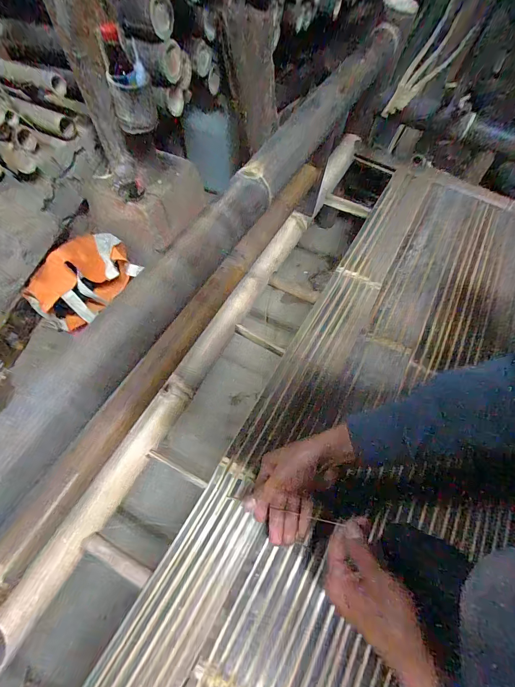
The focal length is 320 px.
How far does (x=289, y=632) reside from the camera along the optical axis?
16.38 inches

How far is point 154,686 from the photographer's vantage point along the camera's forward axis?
38.7 cm

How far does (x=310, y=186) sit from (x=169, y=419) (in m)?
0.533

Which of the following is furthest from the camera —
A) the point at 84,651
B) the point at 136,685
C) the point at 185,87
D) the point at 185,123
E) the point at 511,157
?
the point at 185,123

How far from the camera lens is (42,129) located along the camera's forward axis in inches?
31.63

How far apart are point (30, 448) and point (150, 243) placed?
2.545 feet

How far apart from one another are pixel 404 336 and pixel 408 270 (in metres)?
0.172

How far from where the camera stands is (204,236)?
1.257 ft

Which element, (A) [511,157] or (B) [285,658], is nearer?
(B) [285,658]

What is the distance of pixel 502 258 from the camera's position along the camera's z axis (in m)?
0.714

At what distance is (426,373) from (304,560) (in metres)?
0.368

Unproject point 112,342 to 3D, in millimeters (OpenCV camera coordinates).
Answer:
(-142, -1, 315)

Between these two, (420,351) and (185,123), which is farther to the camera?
(185,123)

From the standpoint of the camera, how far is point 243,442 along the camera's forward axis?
20.39 inches

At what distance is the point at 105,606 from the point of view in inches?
26.87

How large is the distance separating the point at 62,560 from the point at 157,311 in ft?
1.256

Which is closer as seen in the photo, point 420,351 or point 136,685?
point 136,685

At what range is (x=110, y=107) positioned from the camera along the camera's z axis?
0.695 metres

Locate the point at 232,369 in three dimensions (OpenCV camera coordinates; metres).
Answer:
(-0.067, 0.071, 0.871)

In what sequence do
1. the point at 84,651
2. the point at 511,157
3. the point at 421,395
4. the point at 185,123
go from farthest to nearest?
the point at 185,123
the point at 511,157
the point at 84,651
the point at 421,395

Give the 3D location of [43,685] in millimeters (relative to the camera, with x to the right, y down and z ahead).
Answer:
(-408, 653, 615)

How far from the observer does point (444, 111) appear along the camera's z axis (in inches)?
29.77

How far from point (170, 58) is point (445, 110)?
0.642 m
